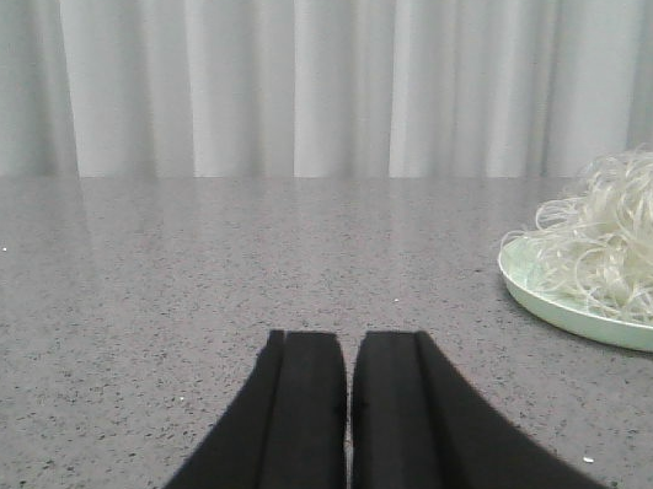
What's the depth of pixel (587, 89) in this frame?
75.7 centimetres
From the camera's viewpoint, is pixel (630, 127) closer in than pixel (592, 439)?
no
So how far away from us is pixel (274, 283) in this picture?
45.5 centimetres
